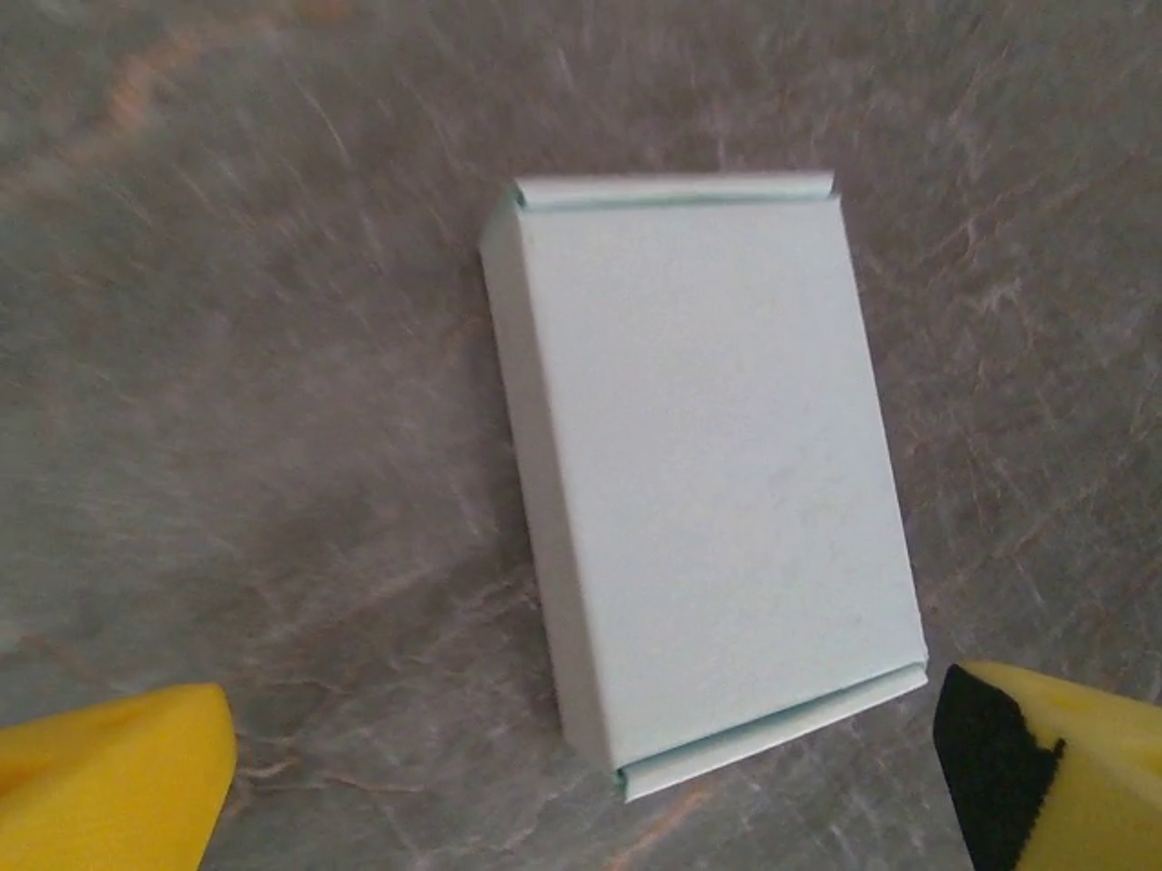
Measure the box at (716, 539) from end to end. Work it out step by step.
Physical size ~ 15.5 cm
Opposite edges: (646, 176), (757, 751)
Size in pixels = sqrt((757 - 646)**2 + (751 - 176)**2) = 586 px
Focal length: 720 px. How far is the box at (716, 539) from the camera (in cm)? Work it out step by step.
Depth = focal length * physical size / size in pixels = 720 * 15.5 / 586 = 19.0 cm
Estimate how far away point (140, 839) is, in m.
0.074
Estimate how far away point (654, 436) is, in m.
0.184
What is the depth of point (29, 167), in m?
0.180
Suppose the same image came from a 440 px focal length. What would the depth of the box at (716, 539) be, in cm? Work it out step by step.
Depth = focal length * physical size / size in pixels = 440 * 15.5 / 586 = 11.6 cm
